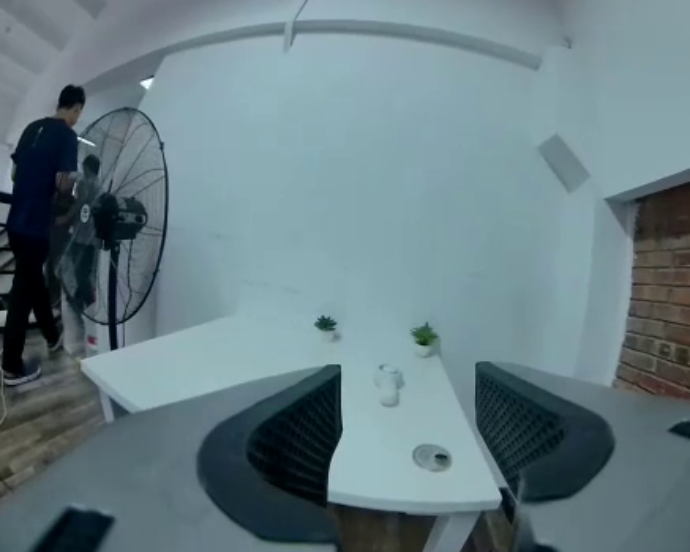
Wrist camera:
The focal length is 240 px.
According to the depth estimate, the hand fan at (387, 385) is 50.1 centimeters from the camera.
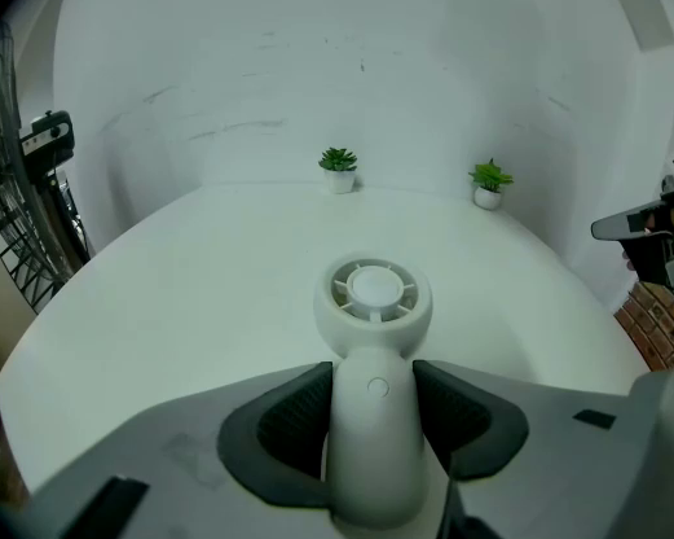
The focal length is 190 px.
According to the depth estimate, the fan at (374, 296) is 10.0 centimeters from the camera.
